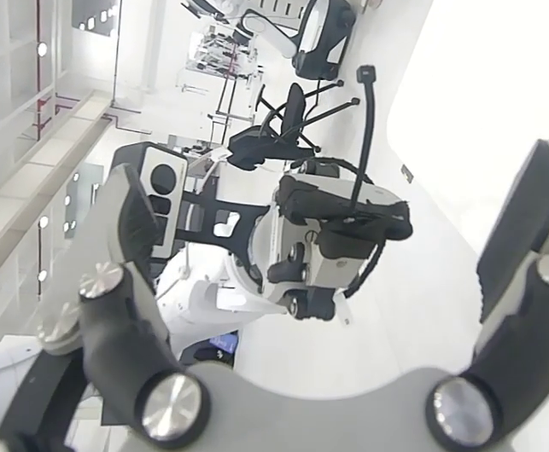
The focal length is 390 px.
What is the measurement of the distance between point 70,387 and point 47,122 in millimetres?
7801

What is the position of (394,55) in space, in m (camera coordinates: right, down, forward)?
(0.684, -0.967, 1.939)

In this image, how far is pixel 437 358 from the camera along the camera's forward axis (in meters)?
1.43

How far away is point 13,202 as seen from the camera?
5917 millimetres

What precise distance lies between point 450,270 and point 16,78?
6844mm

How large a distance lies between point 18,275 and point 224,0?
5459 millimetres

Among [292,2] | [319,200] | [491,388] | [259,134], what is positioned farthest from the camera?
[292,2]

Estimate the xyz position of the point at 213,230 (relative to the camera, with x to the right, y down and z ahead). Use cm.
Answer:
(-4.1, 0.0, 28.1)

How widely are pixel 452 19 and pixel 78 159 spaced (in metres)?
6.86

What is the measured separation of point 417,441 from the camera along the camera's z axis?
0.06 m

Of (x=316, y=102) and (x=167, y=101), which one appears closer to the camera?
(x=316, y=102)

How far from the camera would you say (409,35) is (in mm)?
1794

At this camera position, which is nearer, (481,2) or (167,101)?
(481,2)

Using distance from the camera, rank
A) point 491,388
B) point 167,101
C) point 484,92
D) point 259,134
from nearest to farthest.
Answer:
point 491,388
point 484,92
point 259,134
point 167,101

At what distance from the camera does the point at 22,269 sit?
20.583ft

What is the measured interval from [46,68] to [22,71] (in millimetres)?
427

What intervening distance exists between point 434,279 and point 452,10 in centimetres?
123.5

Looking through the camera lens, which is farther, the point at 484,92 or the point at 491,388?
the point at 484,92

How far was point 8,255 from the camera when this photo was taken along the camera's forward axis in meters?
5.72

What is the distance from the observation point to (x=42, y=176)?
6.13 metres

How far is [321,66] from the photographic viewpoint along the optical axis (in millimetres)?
2750

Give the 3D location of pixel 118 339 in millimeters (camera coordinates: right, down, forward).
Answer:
(-28, 19, 81)

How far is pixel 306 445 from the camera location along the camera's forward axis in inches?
2.50
